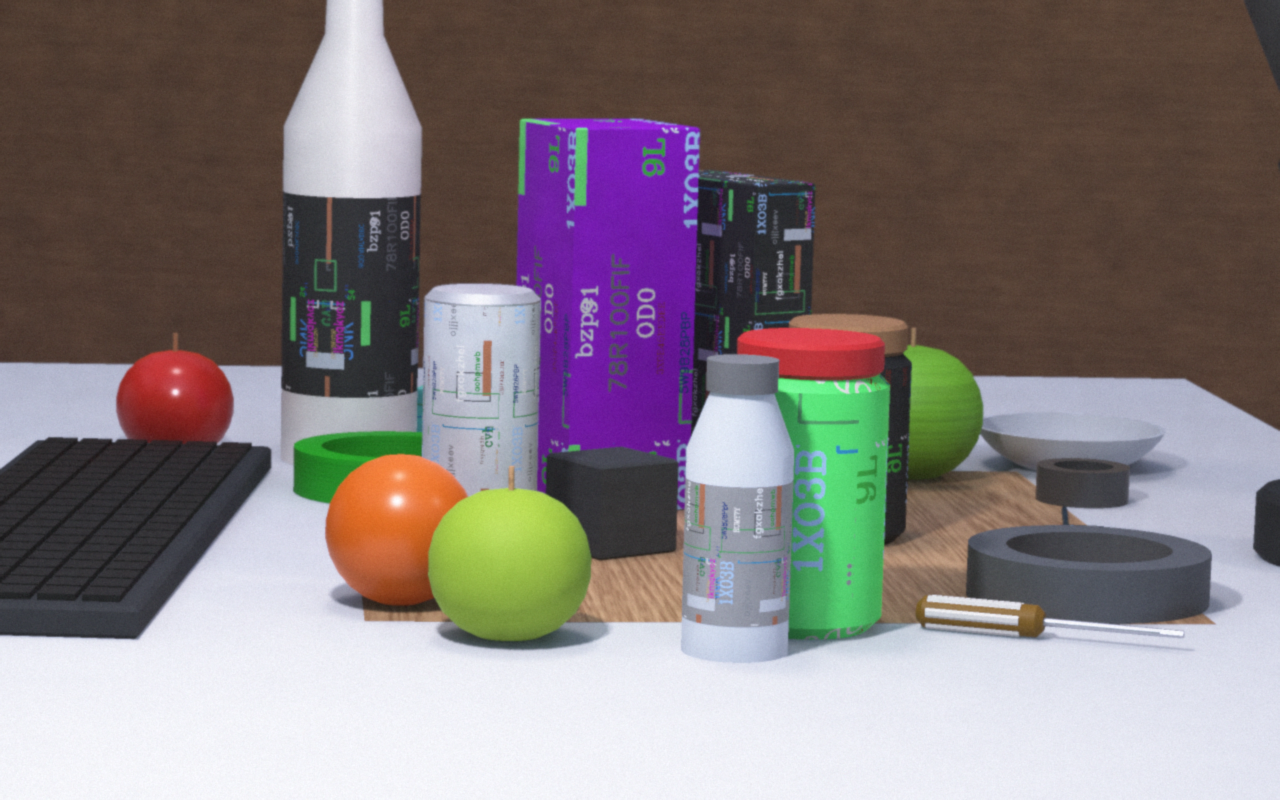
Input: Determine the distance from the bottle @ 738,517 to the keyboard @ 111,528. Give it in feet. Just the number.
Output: 1.1
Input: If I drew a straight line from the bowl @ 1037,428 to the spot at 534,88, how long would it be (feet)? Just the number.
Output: 8.5
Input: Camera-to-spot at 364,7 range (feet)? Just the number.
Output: 5.9
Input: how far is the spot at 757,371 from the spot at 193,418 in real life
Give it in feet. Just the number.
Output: 1.8
